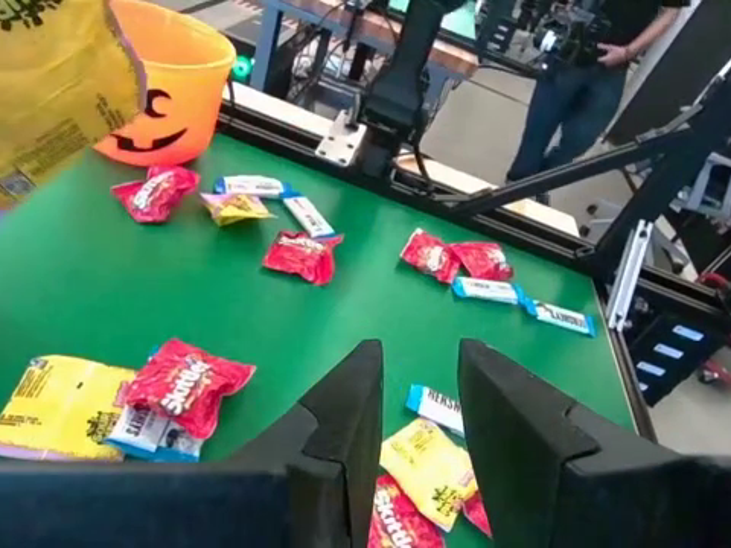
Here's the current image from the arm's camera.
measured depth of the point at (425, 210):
706 mm
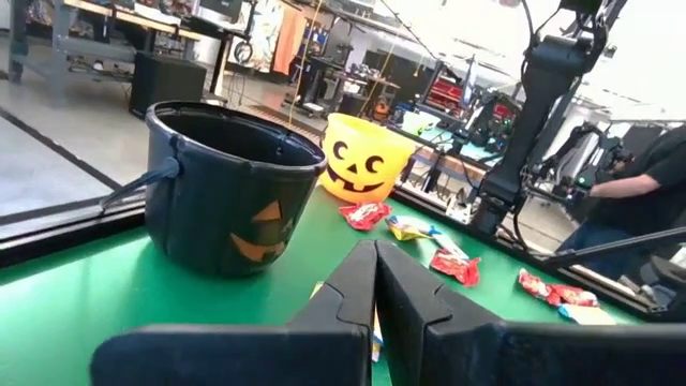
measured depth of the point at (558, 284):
623 mm
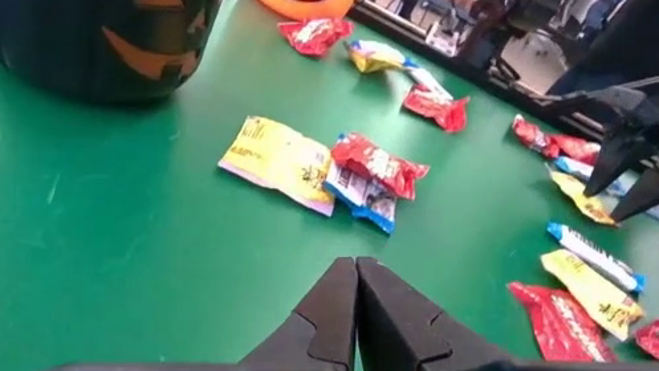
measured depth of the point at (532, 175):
493 mm
